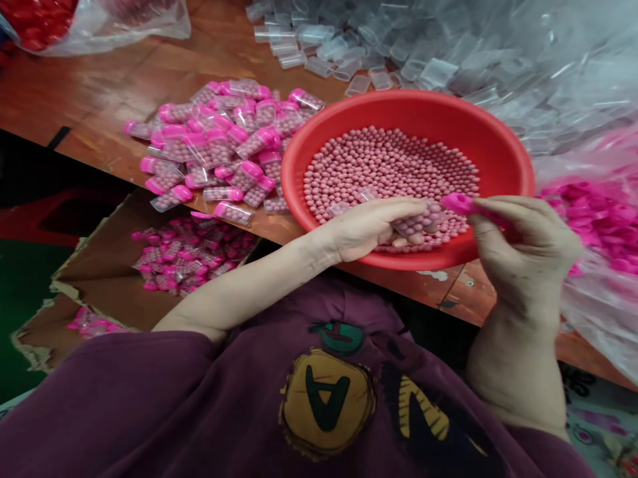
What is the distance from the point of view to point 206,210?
0.386m

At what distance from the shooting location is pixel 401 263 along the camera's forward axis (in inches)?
10.29

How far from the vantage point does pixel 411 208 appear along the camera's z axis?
0.209m

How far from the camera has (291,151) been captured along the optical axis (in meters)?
0.279

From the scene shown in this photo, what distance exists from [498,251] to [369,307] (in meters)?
0.231

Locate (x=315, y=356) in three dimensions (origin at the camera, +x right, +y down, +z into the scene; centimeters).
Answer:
(-0.3, 15.1, 20.6)

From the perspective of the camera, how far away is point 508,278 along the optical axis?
194 millimetres

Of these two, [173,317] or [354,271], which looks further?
[354,271]

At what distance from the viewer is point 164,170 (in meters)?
0.376

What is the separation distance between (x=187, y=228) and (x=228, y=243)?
0.498 ft

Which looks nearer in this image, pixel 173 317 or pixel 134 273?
pixel 173 317

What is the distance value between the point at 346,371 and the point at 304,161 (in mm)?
344

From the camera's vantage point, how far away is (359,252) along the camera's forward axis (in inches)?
9.07

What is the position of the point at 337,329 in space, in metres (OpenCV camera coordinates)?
(0.023, 0.151, 0.267)

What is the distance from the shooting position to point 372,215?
0.197 metres

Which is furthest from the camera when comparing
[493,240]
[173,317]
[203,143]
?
[203,143]

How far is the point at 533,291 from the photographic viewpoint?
0.621ft

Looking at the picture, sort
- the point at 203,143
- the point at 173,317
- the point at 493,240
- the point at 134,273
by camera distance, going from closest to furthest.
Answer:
the point at 493,240 → the point at 173,317 → the point at 203,143 → the point at 134,273

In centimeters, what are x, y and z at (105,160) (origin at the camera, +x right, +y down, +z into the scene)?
(-40.8, -20.0, 39.5)

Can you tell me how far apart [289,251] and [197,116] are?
36.9cm

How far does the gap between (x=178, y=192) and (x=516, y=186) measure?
0.527 m

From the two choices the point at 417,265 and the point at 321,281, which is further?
the point at 321,281

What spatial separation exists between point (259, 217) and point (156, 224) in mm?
521
